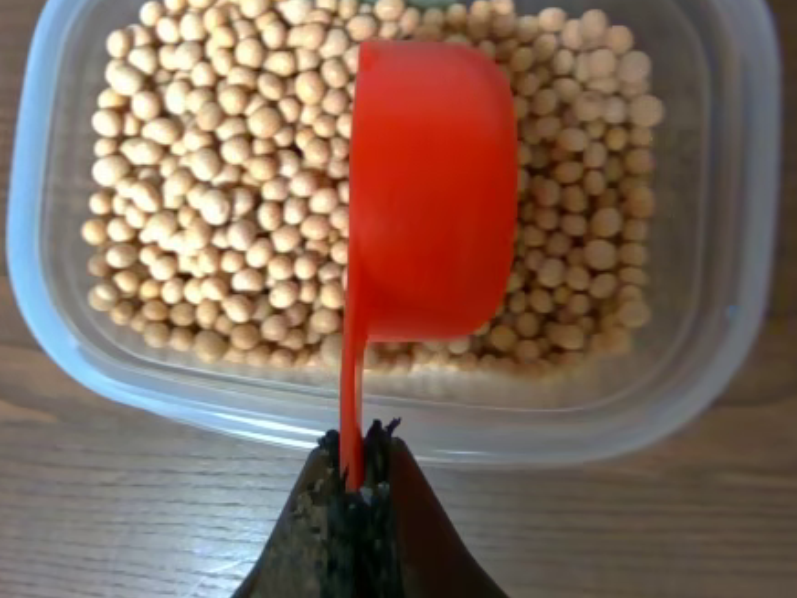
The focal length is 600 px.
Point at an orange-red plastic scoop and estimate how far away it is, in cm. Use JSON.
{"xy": [432, 149], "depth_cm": 10.1}
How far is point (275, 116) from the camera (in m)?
0.14
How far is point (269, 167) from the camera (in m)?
0.14
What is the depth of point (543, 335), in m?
0.15
